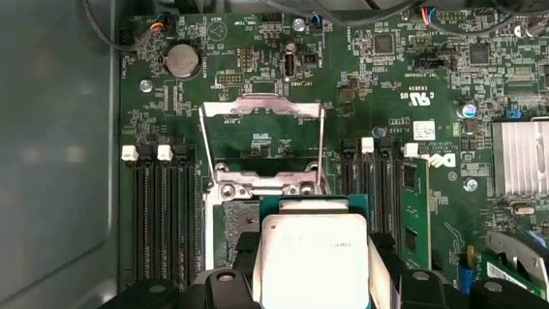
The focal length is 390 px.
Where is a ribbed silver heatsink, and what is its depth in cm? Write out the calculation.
Pixel: (536, 152)
Edges: (535, 121), (537, 194)
Span in pixels = √((537 − 535)² + (194 − 121)²) = 73 px
Physical span ≈ 4.2 cm
Distance from the camera = focal length × physical span ÷ span in pixels = 390 × 4.2 ÷ 73 = 22.4 cm
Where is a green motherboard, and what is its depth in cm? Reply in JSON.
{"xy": [396, 84], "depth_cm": 23.3}
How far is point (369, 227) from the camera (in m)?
0.160
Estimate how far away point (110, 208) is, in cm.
22.4
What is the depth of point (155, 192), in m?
0.228
